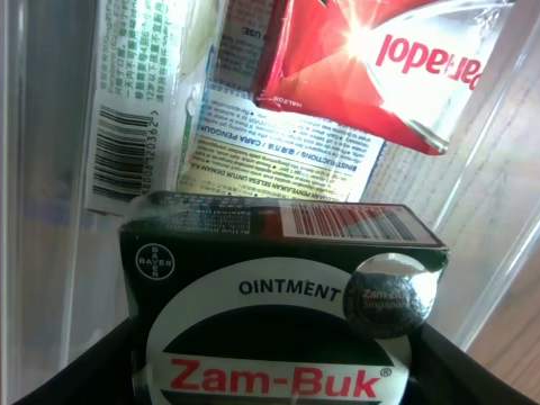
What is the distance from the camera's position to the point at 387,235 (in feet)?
0.23

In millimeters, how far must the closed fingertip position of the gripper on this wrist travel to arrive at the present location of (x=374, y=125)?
75

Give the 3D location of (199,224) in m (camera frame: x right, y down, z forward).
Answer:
(-0.013, 0.004, 0.069)

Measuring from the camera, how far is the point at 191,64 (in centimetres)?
10.0

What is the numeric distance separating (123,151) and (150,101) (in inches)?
0.62

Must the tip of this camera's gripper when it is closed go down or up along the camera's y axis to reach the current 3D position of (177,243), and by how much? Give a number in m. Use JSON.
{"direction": "up", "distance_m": 0.027}

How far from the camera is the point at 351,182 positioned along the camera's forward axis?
166mm

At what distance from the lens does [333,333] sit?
0.07 m

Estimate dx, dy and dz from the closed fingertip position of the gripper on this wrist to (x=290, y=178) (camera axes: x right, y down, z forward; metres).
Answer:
(0.012, -0.045, 0.066)

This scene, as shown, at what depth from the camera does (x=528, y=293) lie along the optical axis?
0.758ft

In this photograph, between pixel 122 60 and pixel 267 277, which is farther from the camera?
pixel 122 60

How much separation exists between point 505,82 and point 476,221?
7.5 centimetres

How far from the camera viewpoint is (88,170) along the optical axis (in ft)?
0.34

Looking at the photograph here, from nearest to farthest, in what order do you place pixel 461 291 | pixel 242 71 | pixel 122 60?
pixel 122 60
pixel 242 71
pixel 461 291

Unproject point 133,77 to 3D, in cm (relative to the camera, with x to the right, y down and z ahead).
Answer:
(-3.5, -3.2, 9.2)

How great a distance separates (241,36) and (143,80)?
0.193 ft

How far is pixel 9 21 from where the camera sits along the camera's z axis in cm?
15.5

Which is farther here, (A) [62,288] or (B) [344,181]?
(A) [62,288]

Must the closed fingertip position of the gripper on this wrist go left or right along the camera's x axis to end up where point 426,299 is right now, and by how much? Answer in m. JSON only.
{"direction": "right", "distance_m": 0.032}

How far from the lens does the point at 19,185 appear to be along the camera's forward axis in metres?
0.18

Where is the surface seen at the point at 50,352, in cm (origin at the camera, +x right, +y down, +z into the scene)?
(-14.3, 9.7, 23.1)

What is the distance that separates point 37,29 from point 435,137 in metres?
0.17

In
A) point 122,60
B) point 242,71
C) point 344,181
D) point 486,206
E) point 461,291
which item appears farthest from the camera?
point 461,291

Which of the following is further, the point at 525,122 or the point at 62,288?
the point at 62,288

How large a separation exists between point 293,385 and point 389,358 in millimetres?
20

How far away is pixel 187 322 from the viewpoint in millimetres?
69

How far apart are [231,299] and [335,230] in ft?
0.08
